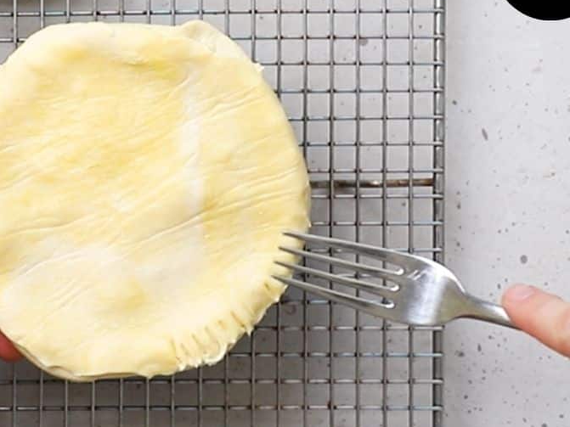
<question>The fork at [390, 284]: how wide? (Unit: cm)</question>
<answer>2.6 cm</answer>
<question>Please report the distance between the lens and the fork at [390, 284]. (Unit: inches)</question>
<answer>29.2 in</answer>
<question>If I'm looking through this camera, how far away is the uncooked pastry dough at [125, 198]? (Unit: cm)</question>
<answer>71.1 cm</answer>
